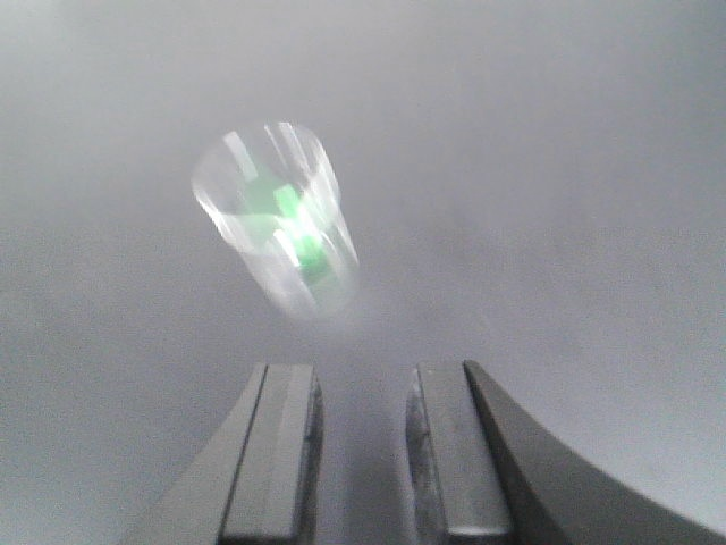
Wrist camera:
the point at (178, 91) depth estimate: 13 in.
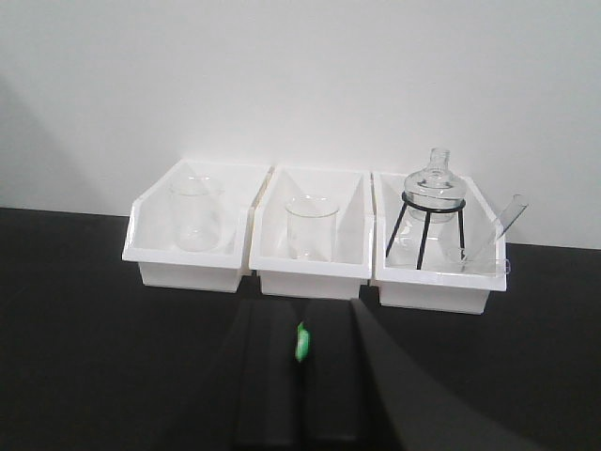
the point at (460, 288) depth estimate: 22 in.
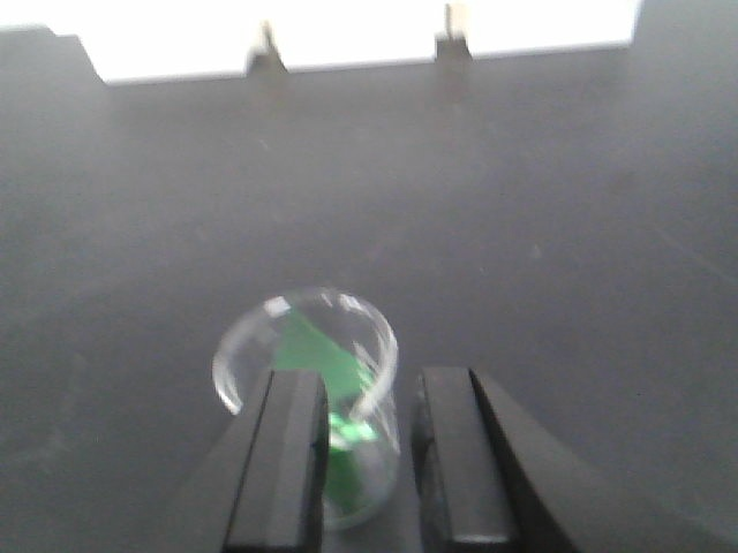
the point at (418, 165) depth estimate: 14 in.
